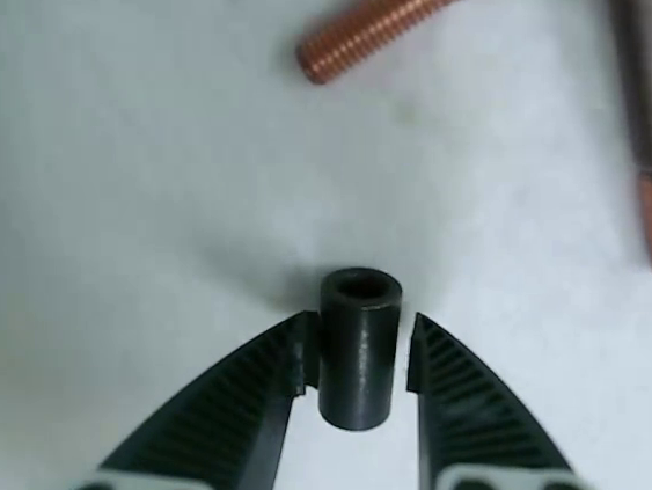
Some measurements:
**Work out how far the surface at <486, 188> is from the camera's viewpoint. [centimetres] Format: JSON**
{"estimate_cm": 11.6}

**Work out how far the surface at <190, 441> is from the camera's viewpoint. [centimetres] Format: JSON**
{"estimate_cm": 9.1}

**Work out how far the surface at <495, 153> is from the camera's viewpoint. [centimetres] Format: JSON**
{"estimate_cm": 11.2}

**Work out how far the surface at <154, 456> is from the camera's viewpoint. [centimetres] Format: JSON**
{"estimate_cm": 8.8}

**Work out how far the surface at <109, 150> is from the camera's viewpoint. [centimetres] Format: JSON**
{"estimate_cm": 11.9}

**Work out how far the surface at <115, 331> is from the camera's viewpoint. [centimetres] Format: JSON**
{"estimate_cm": 13.8}

